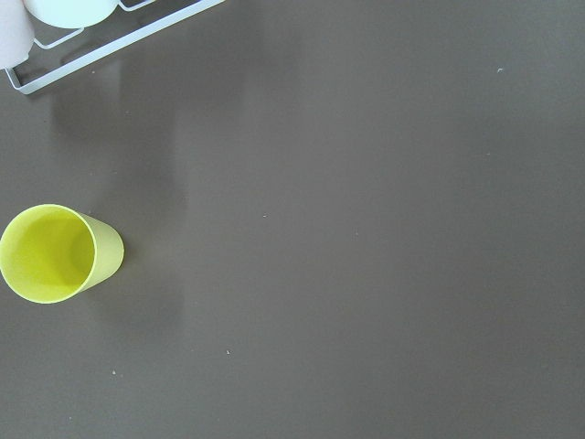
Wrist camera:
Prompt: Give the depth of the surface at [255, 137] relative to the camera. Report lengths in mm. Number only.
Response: 405

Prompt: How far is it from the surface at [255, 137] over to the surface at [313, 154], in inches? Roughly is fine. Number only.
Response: 2

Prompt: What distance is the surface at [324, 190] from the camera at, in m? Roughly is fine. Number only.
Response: 0.40

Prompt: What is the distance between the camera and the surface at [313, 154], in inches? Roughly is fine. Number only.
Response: 16

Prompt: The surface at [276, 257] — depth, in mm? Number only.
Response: 399

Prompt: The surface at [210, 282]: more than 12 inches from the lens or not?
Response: Yes

